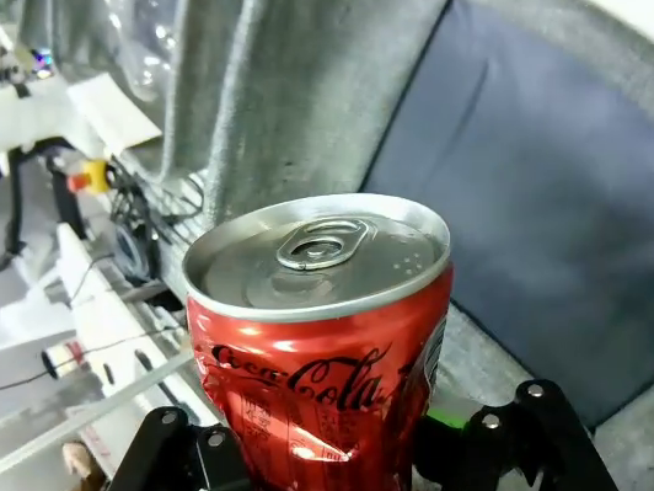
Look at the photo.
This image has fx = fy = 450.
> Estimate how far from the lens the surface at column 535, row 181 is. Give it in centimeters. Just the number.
20.9
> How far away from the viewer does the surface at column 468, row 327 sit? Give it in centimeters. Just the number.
26.4
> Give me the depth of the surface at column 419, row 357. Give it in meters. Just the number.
0.096
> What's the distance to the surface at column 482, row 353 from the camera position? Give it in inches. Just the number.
10.2
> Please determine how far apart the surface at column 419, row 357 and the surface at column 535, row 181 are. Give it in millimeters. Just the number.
153
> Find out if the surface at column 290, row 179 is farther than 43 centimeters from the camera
No.
